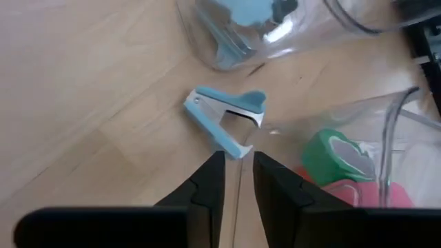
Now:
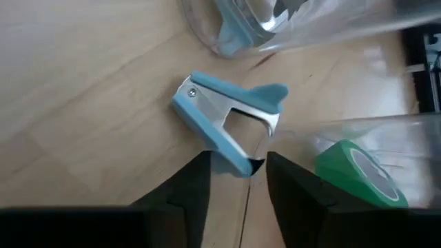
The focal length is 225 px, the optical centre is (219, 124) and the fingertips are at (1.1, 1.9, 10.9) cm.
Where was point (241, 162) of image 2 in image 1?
[234, 150]
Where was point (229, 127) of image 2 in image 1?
[224, 123]
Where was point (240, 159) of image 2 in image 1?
[233, 147]
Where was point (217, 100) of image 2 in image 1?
[215, 104]
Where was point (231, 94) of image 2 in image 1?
[225, 99]
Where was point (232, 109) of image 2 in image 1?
[226, 111]
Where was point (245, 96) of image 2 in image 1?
[236, 101]
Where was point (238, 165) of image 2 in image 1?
[231, 152]
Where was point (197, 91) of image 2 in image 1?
[200, 99]
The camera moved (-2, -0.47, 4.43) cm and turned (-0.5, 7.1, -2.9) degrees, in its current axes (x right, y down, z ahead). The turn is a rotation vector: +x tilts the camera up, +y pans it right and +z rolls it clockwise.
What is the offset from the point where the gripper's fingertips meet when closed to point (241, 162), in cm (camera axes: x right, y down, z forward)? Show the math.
In image 1: (234, 150)
Lens distortion: small
Corrected for the turn = (234, 150) rotated by (0.5, -7.1, 2.9) degrees = (205, 148)
Disparity in x = 205 - 241 = -36 px
Pixels from centre = 205 - 219 = -14 px
Depth = (focal length * move right - pixels from centre * move ahead) / disparity = (225 * (-2) - (-14) * 4.43) / (-36) = (-450 - (-62.02)) / (-36) = -387.98 / (-36) = 10.8 cm
Right of the camera = (x - centre x) * depth / focal length = (241 - 219) * 10.8 / 225 = 1.1 cm
Down from the camera = (y - centre y) * depth / focal length = (162 - 124) * 10.8 / 225 = 1.8 cm
From the fingertips = (right, down, depth) - fingertips = (1.1, 1.8, 10.8) - (1.1, 1.9, 10.9) = (0.0, -0.1, -0.1) cm
Between the fingers? yes
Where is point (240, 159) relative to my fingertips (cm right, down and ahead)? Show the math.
In image 1: (233, 147)
Lens distortion: small
Corrected for the turn = (233, 147) rotated by (0.5, -7.1, 2.9) degrees = (204, 145)
Disparity in x = 204 - 240 = -36 px
Pixels from centre = 204 - 219 = -15 px
Depth = (focal length * move right - pixels from centre * move ahead) / disparity = (225 * (-2) - (-15) * 4.43) / (-36) = (-450 - (-66.45)) / (-36) = -383.55 / (-36) = 10.7 cm
Right of the camera = (x - centre x) * depth / focal length = (240 - 219) * 10.7 / 225 = 1.0 cm
Down from the camera = (y - centre y) * depth / focal length = (159 - 124) * 10.7 / 225 = 1.7 cm
From the fingertips = (right, down, depth) - fingertips = (1.0, 1.7, 10.7) - (1.1, 1.9, 10.9) = (-0.1, -0.2, -0.2) cm
Between the fingers? yes
